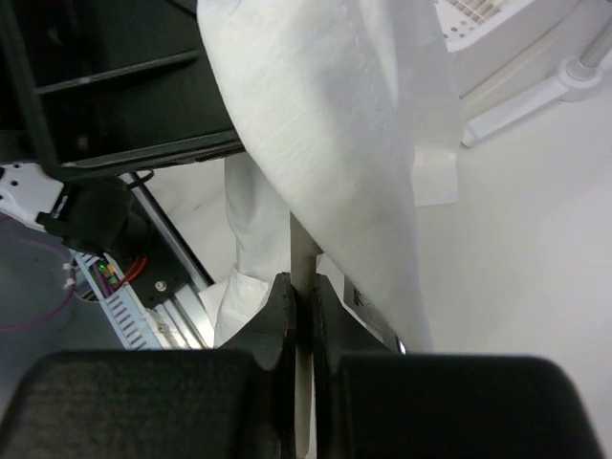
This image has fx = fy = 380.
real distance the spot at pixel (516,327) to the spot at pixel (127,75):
45.6 centimeters
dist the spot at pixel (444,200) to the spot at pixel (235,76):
43.8 centimeters
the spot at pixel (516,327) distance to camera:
42.4 centimeters
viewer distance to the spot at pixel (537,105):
49.0 centimeters
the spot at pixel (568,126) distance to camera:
49.4 centimeters
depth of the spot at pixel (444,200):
47.6 centimeters
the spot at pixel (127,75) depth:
10.2 centimeters
